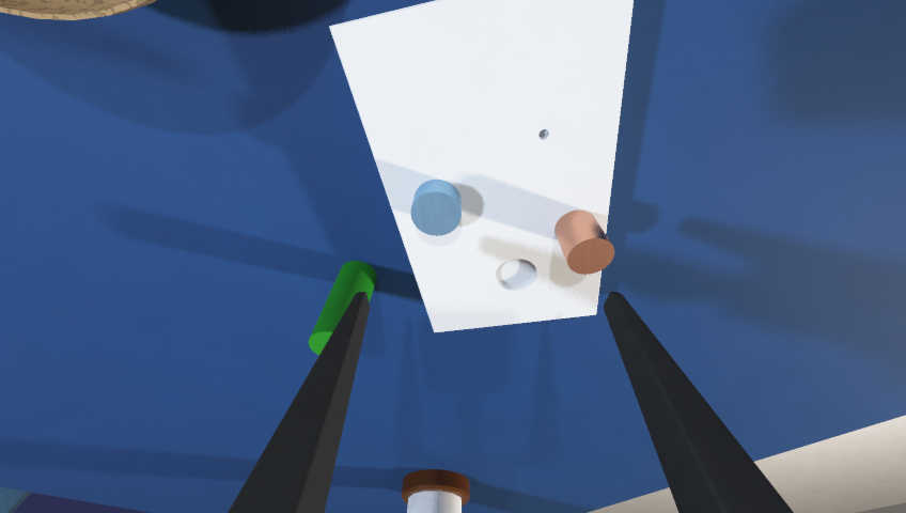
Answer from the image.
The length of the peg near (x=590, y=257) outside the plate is 23 millimeters.
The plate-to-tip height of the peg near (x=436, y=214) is 12 millimeters.
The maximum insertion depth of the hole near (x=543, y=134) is 4 millimeters.
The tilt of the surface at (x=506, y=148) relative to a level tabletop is 0 deg.
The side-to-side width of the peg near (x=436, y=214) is 22 millimeters.
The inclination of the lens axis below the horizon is 52 deg.
